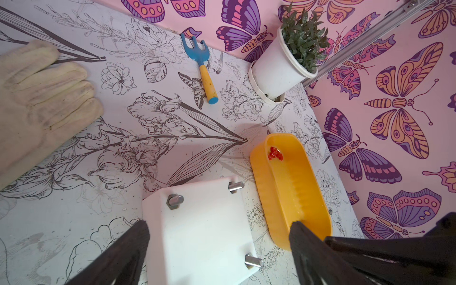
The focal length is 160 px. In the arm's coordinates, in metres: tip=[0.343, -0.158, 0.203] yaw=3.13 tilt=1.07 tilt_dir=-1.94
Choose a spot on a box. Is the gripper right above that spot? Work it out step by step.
Box: at (197, 234)
Spot straight below the gripper: (175, 231)
Offset right in the picture ≈ 0.024 m
Offset up in the picture ≈ -0.003 m
Picture right, in the arm's axes = (cos(yaw), sin(yaw)) = (cos(3.13), sin(3.13)) = (-1.000, 0.012)
Picture up, in the arm's axes = (-sin(yaw), cos(yaw)) = (-0.012, -1.000)
Move = offset right × picture right + offset up × picture up = 0.024 × (-1.000, 0.012) + (-0.003) × (-0.012, -1.000) = (-0.024, 0.003) m
Target = tip + move = (0.343, -0.158) + (-0.024, 0.003) = (0.319, -0.155) m
Distance to move = √((-0.024)² + 0.003²) = 0.024 m
Lined up (within 0.02 m)? 0.024 ≥ 0.02, so no
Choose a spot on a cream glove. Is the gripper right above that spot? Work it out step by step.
Cream glove: at (41, 98)
Spot straight below the gripper: (175, 231)
Offset right in the picture ≈ -0.174 m
Offset up in the picture ≈ 0.149 m
Picture right, in the arm's axes = (cos(yaw), sin(yaw)) = (cos(3.13), sin(3.13)) = (-1.000, 0.012)
Picture up, in the arm's axes = (-sin(yaw), cos(yaw)) = (-0.012, -1.000)
Move = offset right × picture right + offset up × picture up = -0.174 × (-1.000, 0.012) + 0.149 × (-0.012, -1.000) = (0.172, -0.151) m
Target = tip + move = (0.343, -0.158) + (0.172, -0.151) = (0.515, -0.309) m
Distance to move = √(0.172² + (-0.151)²) = 0.229 m
Lined up (within 0.02 m)? 0.229 ≥ 0.02, so no
